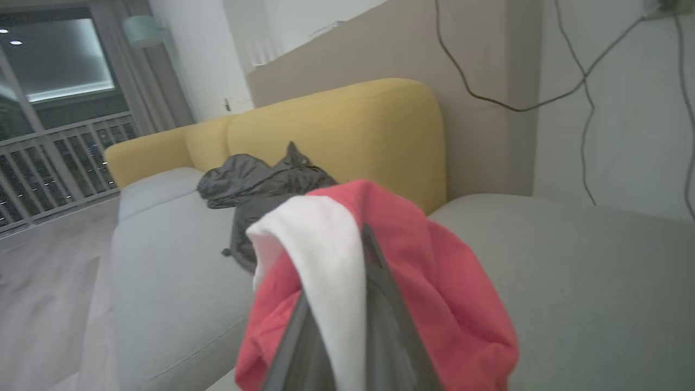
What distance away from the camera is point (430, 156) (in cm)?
72.3

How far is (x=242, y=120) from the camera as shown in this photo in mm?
1257

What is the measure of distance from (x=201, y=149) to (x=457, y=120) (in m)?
1.821

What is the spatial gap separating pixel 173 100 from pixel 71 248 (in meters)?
1.785

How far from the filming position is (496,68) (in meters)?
0.624

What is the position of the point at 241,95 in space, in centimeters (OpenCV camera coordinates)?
(-72.5, -65.2, 185.9)

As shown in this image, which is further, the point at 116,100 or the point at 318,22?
the point at 116,100

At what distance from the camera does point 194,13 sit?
1.975 m

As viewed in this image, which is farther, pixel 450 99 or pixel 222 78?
pixel 222 78

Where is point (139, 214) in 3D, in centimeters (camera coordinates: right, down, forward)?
(-86.9, 11.1, 110.6)

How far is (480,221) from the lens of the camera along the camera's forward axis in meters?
0.538

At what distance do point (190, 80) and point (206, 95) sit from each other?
0.419 m

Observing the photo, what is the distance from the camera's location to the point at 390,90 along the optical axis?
64.7cm

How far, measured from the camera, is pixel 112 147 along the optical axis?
2067mm

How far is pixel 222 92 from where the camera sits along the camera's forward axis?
2132 millimetres

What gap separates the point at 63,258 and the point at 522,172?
2.745 metres

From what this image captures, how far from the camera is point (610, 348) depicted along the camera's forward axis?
0.260 m

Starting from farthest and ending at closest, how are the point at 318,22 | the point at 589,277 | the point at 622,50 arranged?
the point at 318,22
the point at 622,50
the point at 589,277

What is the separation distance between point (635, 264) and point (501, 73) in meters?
0.467

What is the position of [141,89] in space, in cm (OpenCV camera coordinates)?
(-217.4, -105.6, 278.4)

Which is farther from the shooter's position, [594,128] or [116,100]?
[116,100]

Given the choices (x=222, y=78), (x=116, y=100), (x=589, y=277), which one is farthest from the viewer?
(x=116, y=100)

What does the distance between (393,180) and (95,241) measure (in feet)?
8.044
